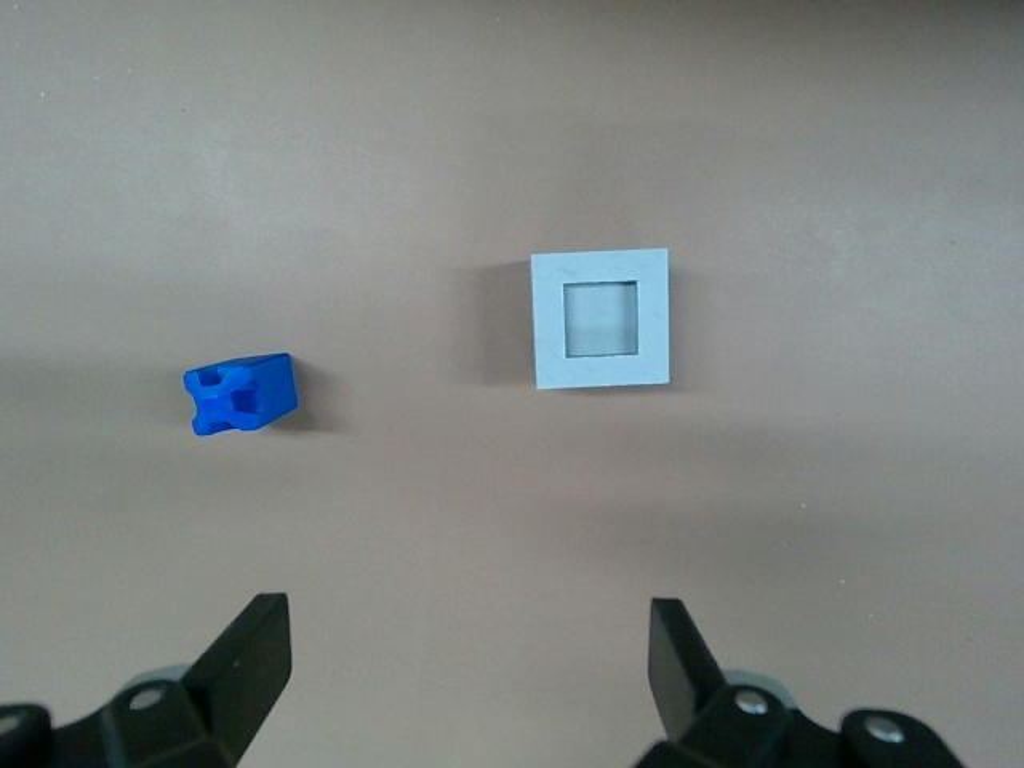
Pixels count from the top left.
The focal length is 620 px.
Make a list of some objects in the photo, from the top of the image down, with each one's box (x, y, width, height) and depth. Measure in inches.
- blue plastic block: [531, 248, 139, 141], 16.6 in
- blue plastic block: [184, 354, 114, 81], 16.9 in

